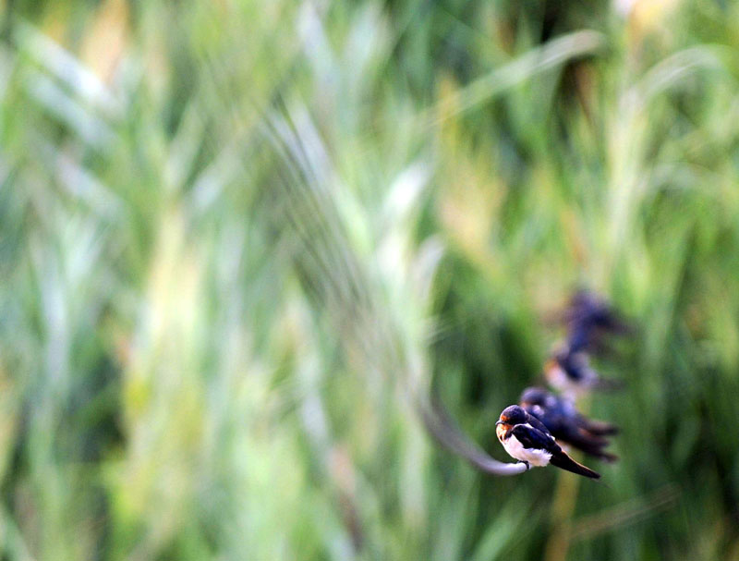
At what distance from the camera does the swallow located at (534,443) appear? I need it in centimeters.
174.1 cm

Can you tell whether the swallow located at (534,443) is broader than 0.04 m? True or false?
true

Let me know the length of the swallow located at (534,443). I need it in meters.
0.145 m

